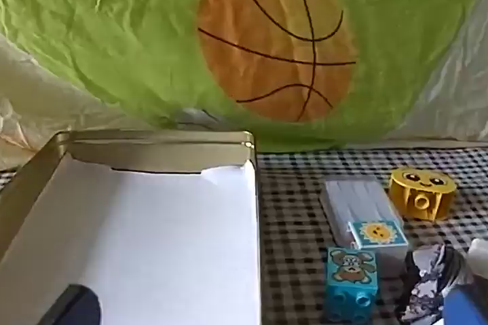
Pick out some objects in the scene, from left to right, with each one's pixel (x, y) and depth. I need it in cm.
- blue toy block: [351, 280]; 23.9 cm
- white small box: [360, 214]; 32.5 cm
- yellow toy block: [425, 195]; 34.8 cm

